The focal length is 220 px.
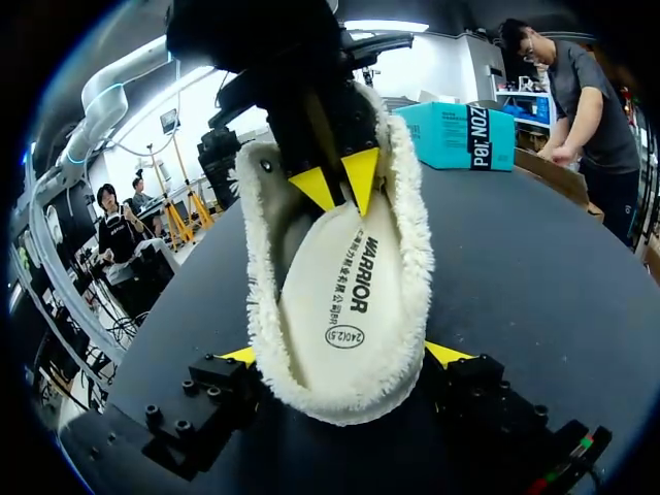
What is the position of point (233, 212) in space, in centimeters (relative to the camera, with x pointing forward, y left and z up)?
(36.8, 21.1, 9.6)

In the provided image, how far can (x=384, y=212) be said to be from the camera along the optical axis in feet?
0.370

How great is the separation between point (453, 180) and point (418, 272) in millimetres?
330

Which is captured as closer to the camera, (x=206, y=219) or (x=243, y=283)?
(x=243, y=283)

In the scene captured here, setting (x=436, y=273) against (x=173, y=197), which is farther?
(x=173, y=197)

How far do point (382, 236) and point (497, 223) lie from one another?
18.4cm

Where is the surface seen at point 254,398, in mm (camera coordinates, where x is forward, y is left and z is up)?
(77, 40, -61)

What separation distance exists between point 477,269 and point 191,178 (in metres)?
3.731

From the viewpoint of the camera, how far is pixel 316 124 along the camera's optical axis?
11.0 cm

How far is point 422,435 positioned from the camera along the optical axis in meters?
0.069

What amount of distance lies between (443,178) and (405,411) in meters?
0.370

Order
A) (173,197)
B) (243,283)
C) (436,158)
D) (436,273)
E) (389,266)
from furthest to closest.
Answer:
(173,197) > (436,158) > (243,283) > (436,273) > (389,266)

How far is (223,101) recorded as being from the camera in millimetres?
87

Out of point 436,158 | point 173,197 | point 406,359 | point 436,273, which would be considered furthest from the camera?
point 173,197

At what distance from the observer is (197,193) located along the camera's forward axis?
256.1cm

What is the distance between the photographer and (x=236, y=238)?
266 millimetres

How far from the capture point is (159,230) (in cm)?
249.9

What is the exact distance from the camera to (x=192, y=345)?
0.128 m

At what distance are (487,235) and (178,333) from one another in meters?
0.302

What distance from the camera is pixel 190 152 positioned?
2.421 m

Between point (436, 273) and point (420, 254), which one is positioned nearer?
point (420, 254)

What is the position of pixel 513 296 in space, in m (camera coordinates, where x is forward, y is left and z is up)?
(0.119, -0.120, -0.024)
